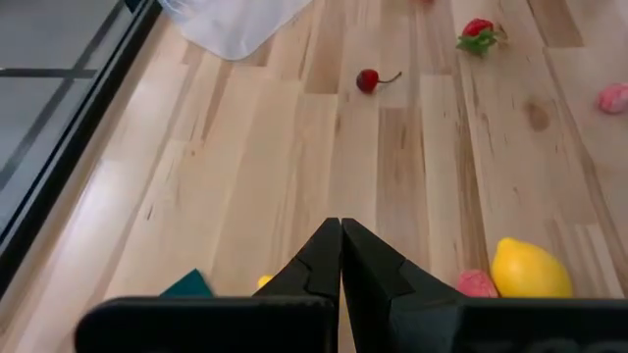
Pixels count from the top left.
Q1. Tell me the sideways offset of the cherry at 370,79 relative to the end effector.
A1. 4.5 cm right

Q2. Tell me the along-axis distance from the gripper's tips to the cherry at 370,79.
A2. 25.1 cm

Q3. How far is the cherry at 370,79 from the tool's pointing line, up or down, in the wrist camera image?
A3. 4.0 cm up

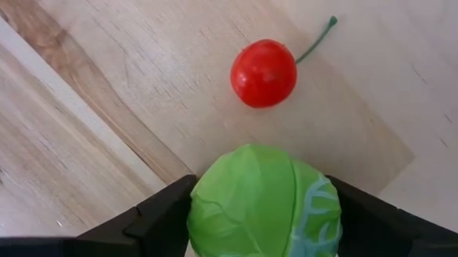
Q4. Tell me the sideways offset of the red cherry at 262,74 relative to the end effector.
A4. 0.2 cm left

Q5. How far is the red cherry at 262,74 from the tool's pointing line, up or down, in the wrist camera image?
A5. 4.8 cm up

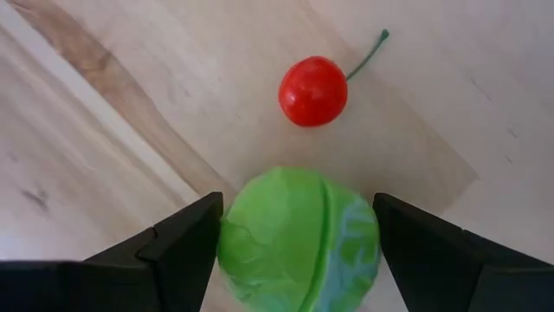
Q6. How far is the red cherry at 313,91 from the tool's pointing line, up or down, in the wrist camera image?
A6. 4.4 cm up

